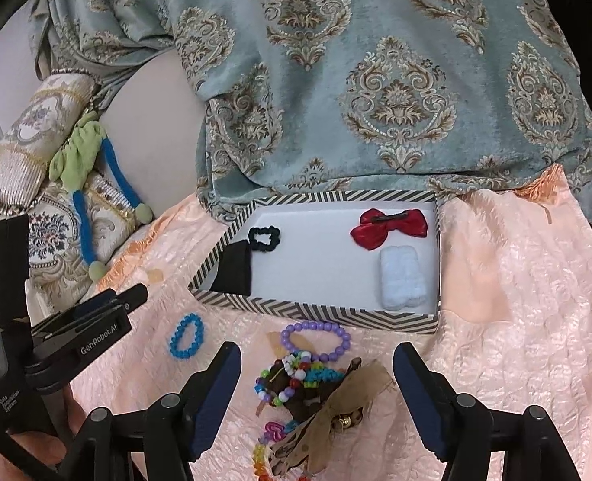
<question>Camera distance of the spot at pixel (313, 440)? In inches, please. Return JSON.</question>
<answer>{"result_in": 6.4}</answer>
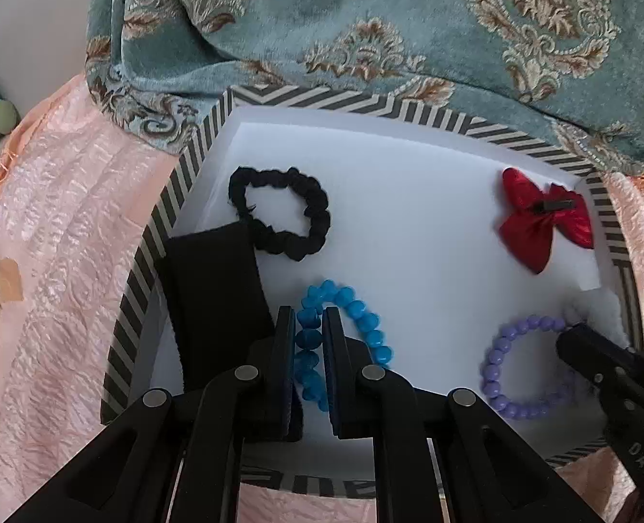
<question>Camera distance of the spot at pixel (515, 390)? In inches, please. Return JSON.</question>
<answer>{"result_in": 5.3}</answer>
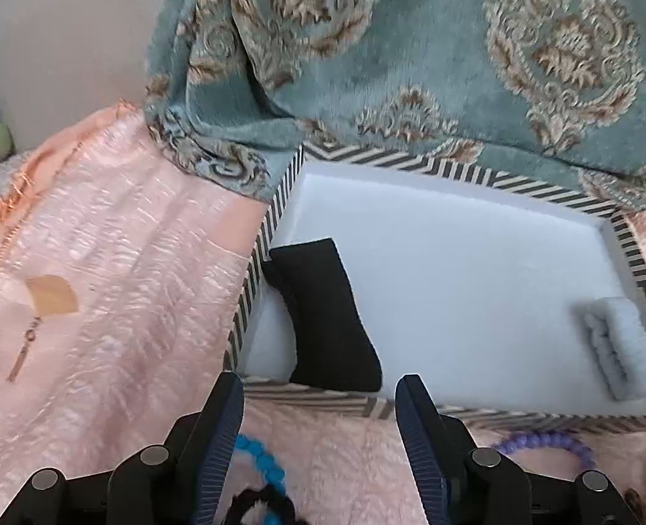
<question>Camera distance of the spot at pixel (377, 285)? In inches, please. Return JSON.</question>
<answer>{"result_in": 10.8}</answer>
